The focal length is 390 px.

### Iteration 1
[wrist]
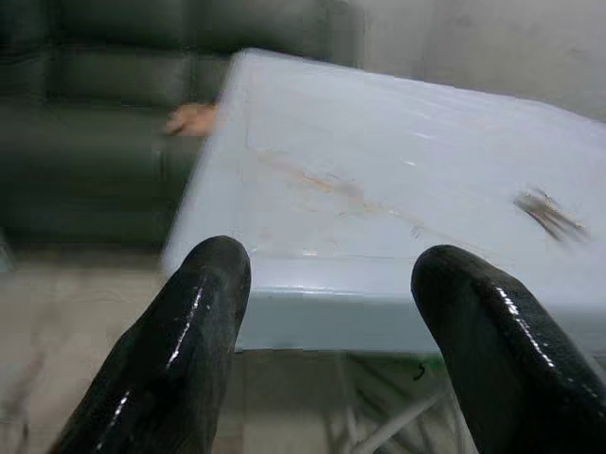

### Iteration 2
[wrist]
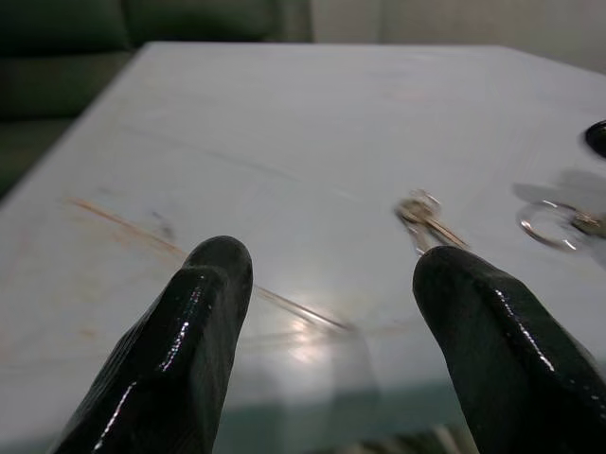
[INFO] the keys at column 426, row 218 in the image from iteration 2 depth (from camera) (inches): 10

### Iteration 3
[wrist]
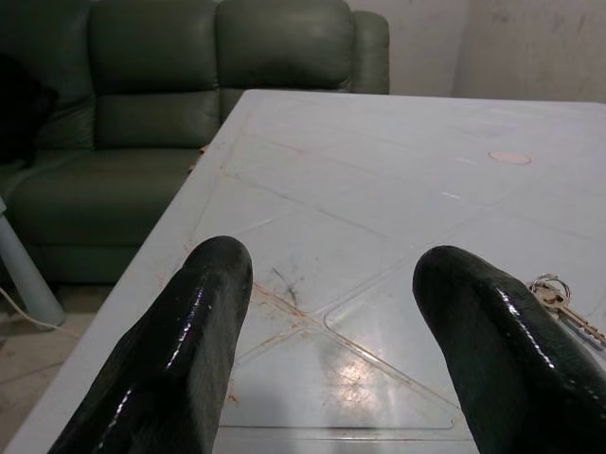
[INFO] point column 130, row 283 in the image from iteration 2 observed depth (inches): 8
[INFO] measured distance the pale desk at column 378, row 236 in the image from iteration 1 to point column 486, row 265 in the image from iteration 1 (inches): 6
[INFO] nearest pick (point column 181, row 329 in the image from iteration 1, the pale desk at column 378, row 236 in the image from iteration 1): point column 181, row 329 in the image from iteration 1
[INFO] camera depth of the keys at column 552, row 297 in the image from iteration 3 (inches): 9
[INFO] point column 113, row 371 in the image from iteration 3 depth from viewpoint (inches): 2
